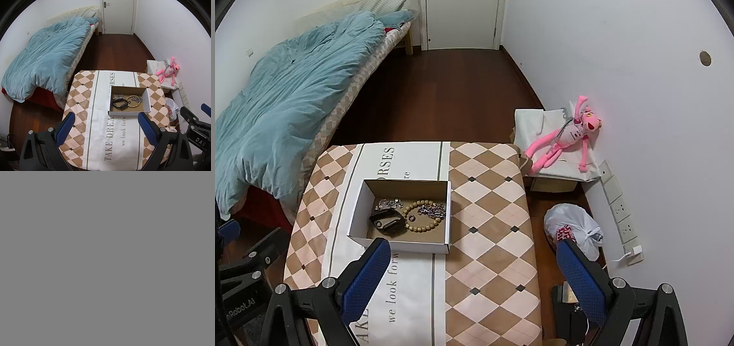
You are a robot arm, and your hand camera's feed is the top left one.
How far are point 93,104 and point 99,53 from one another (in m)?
1.240

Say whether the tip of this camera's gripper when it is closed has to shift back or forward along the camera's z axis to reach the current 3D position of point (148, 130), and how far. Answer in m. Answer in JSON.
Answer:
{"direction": "back", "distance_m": 0.052}

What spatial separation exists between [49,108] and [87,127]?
83.1 cm

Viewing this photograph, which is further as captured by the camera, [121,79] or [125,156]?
[121,79]

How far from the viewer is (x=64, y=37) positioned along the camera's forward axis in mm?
642

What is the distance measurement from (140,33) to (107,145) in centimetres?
220.4

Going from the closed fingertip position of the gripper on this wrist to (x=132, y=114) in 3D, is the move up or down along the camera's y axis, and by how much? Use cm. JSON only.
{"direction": "down", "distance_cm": 7.4}

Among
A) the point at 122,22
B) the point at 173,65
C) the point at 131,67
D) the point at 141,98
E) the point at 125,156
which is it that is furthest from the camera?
the point at 122,22

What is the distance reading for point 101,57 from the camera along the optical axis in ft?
4.309

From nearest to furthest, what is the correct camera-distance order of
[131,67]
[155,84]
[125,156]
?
[125,156]
[155,84]
[131,67]

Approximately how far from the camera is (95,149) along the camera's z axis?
0.278 meters

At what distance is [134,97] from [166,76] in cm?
72.8

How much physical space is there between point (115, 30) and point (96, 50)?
44.84 inches

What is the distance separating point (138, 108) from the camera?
14.63 inches

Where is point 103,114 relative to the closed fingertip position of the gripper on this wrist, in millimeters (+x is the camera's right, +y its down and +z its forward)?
(-12, 82, 237)

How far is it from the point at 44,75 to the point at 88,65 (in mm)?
911

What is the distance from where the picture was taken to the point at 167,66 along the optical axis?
741 mm

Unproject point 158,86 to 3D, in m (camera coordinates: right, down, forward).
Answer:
(0.332, -0.017, 0.436)

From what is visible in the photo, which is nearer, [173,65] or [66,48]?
[66,48]

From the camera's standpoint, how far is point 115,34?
190.6 centimetres

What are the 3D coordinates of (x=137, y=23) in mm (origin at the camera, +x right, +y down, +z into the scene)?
(830, -1773, 1497)

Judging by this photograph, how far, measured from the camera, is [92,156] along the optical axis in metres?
0.258

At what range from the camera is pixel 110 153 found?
26.7 cm

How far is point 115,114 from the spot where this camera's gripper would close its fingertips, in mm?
227

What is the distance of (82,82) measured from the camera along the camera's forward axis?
472 mm

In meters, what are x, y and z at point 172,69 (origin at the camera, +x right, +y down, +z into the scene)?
(0.754, -0.224, 0.674)

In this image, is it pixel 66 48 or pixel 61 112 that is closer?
pixel 66 48
